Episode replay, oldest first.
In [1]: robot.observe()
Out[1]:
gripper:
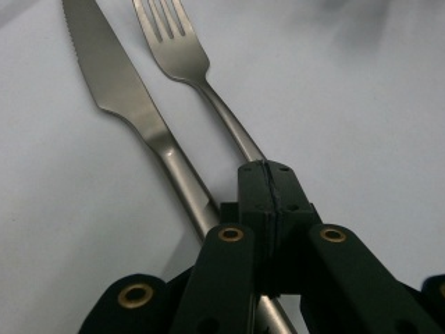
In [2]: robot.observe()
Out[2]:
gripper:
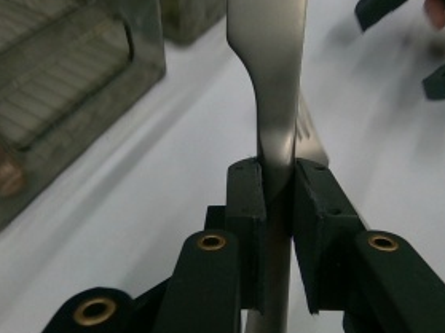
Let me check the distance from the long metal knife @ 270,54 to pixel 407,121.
Approximately 18.2 cm.
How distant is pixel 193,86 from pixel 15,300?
Approximately 15.7 cm.
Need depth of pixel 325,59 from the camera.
Approximately 26.6 cm.
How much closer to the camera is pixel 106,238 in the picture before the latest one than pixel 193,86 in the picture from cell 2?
13.6 cm.
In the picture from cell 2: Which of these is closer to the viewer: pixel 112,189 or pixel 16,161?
Pixel 16,161.
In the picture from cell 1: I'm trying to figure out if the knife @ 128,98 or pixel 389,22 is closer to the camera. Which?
The knife @ 128,98.
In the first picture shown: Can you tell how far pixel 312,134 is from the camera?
Approximately 13.0 cm.
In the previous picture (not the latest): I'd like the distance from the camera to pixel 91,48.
Approximately 13.4 cm.
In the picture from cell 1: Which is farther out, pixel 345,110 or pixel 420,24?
Pixel 420,24.
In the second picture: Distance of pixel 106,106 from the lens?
Approximately 20.0 cm.
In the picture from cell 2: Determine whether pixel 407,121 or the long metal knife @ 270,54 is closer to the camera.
The long metal knife @ 270,54.
